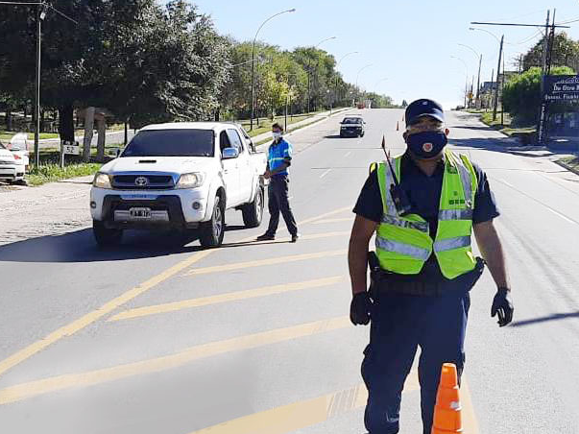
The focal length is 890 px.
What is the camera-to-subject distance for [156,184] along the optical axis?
39.8ft

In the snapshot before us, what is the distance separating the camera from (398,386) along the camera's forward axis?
4.26m

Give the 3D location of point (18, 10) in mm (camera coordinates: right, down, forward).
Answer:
(-10312, -7876, 33605)

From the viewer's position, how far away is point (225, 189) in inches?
512

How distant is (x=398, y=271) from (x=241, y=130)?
11247 millimetres

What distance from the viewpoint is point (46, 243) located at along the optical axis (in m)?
13.3

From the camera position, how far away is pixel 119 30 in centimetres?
3494

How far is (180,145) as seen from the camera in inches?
532

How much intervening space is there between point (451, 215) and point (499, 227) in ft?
40.4

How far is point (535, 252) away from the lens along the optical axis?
42.8 feet

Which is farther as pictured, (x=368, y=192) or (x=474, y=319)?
(x=474, y=319)

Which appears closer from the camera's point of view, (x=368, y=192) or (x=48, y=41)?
(x=368, y=192)

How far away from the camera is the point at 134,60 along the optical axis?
35.4 m

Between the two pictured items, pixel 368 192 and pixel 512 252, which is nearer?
pixel 368 192

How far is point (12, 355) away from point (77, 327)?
0.99 metres

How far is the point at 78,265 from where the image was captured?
36.2ft

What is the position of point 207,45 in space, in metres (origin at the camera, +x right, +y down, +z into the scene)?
(-3.59, -7.53, 38.99)

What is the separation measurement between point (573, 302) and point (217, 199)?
17.6 ft

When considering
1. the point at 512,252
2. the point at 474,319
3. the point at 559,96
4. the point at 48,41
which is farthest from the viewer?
the point at 559,96

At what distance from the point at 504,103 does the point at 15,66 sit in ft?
161

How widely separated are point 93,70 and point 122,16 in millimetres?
2412

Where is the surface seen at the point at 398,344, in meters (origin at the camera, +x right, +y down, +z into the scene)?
(0.52, 0.60, 4.18)

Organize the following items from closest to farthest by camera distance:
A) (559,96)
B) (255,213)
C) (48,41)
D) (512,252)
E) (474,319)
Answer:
(474,319) → (512,252) → (255,213) → (48,41) → (559,96)
